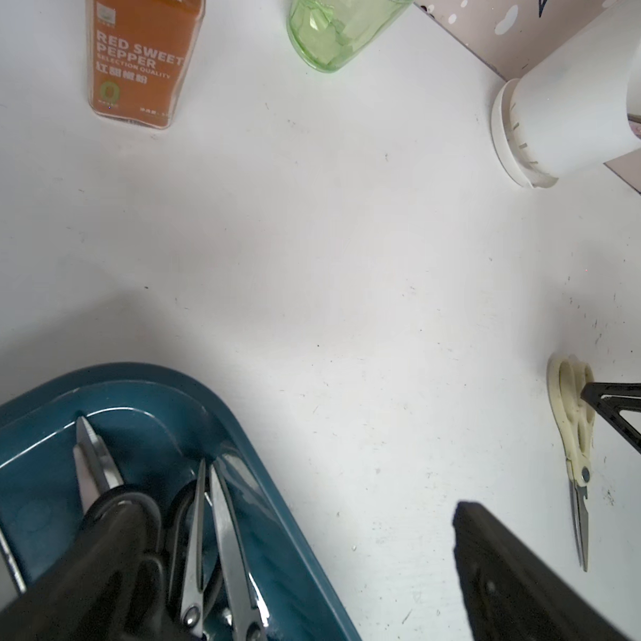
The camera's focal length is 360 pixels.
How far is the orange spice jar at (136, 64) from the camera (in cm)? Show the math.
Real span: about 4.5 cm
Edge pixels: (88, 64), (188, 64)
Span in pixels = 188 - 88 = 100 px
Depth = focal length * real span / span in pixels = 360 * 4.5 / 100 = 16.2 cm
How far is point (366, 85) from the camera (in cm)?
31.0
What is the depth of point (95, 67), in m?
0.167
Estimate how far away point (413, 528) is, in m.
0.268
